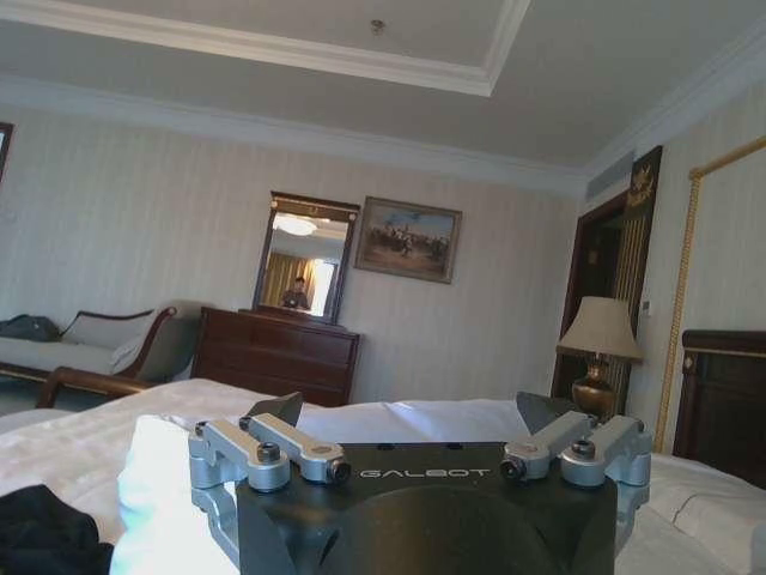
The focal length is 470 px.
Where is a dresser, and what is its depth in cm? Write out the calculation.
Location: (259, 352)
Edges: (199, 339), (354, 370)
Size in the image = √((354 − 199)² + (370 − 339)²) = 158 px
True size ≈ 110.3 cm
Distance = focal length × true size / size in the image = 470 × 110.3 / 158 = 328.1 cm
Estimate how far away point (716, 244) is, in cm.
197.9
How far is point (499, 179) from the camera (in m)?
3.746
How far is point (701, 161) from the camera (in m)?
2.184
